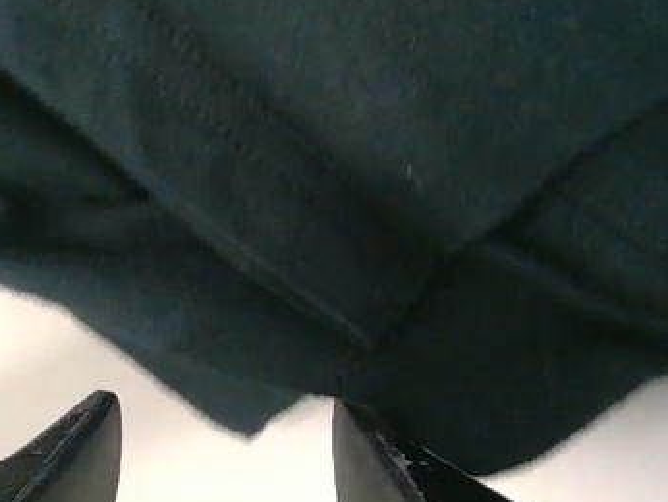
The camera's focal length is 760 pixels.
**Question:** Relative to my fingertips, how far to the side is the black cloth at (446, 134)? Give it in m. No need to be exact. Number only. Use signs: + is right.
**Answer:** 0.03

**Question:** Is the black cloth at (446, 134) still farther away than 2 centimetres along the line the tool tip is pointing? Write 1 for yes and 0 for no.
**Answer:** 0

